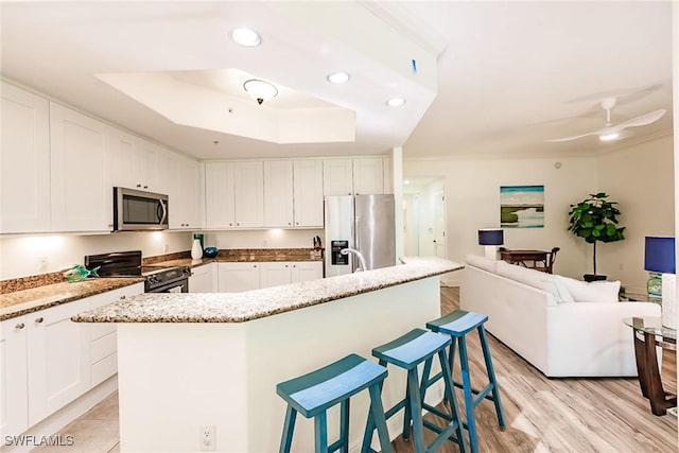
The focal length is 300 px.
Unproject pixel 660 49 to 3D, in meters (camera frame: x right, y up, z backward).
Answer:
(2.34, 1.29, -2.21)

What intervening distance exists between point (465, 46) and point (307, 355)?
7.31 feet

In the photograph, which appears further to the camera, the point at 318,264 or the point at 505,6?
the point at 318,264

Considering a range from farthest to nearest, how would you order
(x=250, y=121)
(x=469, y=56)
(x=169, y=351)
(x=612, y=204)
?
(x=612, y=204)
(x=250, y=121)
(x=469, y=56)
(x=169, y=351)

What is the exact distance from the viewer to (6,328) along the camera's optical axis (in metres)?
1.69

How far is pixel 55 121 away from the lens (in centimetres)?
231

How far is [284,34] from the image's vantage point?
1.49 metres

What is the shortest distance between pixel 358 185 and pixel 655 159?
4625mm

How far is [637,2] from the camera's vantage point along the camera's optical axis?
174cm

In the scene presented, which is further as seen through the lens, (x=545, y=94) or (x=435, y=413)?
(x=545, y=94)

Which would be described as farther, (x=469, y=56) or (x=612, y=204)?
(x=612, y=204)

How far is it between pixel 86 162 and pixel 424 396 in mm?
3214

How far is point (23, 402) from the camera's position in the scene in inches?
69.7

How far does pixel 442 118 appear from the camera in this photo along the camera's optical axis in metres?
3.62

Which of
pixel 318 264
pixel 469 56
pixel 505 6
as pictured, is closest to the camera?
pixel 505 6

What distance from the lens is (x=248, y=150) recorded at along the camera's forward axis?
3.96m

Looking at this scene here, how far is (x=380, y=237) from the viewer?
12.9 feet

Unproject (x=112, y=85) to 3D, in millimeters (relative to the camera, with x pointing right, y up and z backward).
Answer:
(-1621, 1010, -2170)

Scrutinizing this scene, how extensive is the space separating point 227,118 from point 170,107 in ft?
1.92

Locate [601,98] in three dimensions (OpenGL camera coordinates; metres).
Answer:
(2.67, 1.31, -3.09)

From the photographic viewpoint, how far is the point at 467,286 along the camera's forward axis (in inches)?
158

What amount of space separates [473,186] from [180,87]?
510 centimetres

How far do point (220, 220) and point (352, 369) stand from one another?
147 inches
